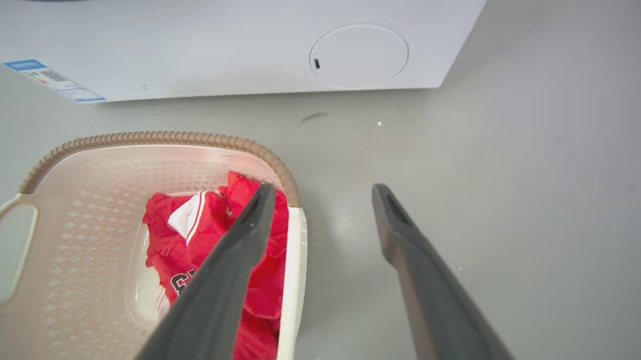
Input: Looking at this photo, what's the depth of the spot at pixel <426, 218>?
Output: 32.2 cm
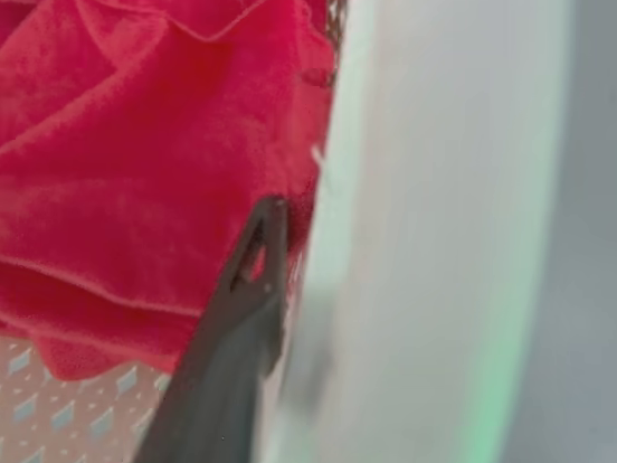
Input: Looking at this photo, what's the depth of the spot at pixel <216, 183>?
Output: 13.4 cm
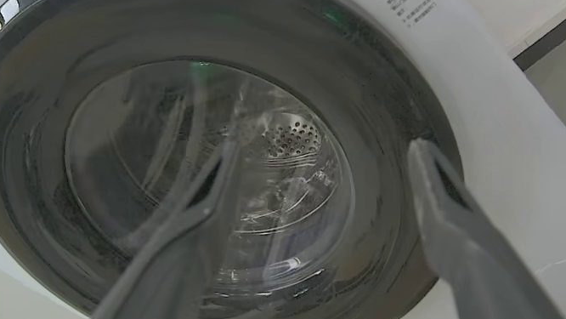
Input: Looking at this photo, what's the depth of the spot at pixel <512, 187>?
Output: 42.4 cm
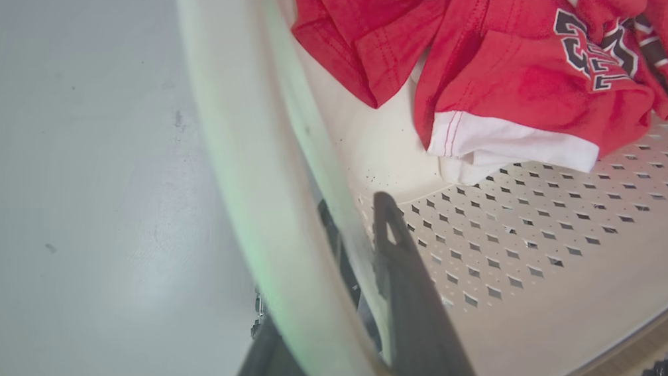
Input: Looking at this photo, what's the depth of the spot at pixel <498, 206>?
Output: 22.6 cm
